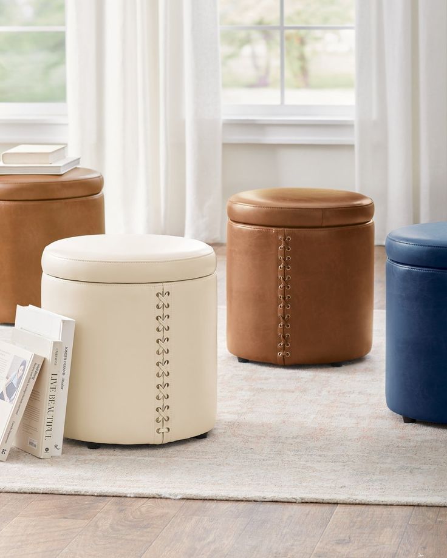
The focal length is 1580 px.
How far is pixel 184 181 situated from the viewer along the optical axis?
27.2ft

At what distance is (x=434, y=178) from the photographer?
25.7 feet

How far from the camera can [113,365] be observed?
11.2 feet

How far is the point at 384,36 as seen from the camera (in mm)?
7676

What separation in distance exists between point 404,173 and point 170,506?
16.1 ft

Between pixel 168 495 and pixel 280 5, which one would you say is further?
pixel 280 5

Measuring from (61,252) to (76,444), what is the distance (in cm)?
44

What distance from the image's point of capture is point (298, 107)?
8.30 m

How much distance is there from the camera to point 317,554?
2.74 meters

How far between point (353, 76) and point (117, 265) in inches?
205

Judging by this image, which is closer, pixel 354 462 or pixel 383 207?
pixel 354 462

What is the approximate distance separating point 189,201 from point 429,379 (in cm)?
452

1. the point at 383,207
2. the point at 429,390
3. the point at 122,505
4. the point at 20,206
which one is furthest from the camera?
the point at 383,207

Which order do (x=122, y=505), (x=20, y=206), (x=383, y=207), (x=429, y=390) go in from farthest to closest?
1. (x=383, y=207)
2. (x=20, y=206)
3. (x=429, y=390)
4. (x=122, y=505)

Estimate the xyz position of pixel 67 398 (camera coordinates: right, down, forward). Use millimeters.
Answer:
(-346, 265, 3503)

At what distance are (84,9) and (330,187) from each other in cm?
155

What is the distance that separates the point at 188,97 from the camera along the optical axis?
7923 mm

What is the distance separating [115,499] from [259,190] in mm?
1962

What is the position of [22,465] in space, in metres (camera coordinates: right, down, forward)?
(-0.43, 0.40, 3.40)

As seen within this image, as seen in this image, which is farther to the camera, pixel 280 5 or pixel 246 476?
pixel 280 5

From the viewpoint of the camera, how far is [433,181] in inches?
308

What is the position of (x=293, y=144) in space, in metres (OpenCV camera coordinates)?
(0.36, -0.69, 8.15)

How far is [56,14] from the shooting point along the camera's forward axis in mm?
8719
